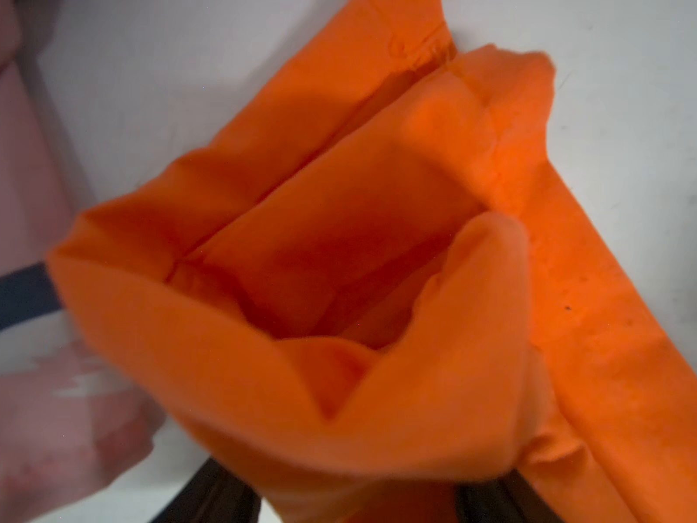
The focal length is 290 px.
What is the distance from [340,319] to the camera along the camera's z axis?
0.309 feet

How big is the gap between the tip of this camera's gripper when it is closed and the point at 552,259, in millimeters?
82

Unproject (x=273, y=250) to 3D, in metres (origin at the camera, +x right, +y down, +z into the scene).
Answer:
(-0.022, -0.003, 0.086)

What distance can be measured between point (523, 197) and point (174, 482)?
14.3 cm

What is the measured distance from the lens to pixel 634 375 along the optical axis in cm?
10.2

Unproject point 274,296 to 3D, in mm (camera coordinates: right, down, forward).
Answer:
(-22, 10, 90)

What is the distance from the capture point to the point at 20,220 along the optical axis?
0.07 m

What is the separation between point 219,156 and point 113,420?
0.233 ft

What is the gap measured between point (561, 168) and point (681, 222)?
0.05m

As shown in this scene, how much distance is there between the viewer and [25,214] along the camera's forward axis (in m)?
0.07

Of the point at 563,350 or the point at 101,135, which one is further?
the point at 563,350

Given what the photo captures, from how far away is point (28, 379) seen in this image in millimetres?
71

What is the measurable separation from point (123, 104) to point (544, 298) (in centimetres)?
13.9

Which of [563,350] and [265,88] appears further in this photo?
[563,350]

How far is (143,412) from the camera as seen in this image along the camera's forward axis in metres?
0.09

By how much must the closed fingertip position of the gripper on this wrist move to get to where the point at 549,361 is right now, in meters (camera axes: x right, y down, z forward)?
(0.068, -0.015, 0.006)

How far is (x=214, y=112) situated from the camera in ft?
0.27

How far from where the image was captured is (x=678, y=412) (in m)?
0.10

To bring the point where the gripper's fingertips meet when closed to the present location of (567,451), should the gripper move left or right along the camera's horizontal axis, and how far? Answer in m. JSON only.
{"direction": "right", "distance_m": 0.073}

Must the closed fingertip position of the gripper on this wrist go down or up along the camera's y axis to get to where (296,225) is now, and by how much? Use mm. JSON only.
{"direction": "up", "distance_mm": 59}

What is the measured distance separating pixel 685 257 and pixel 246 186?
0.15 meters

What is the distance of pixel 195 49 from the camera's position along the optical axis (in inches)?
3.10

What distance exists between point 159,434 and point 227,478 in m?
0.04

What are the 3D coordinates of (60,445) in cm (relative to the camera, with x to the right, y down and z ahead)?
(-6.8, 4.0, 7.2)
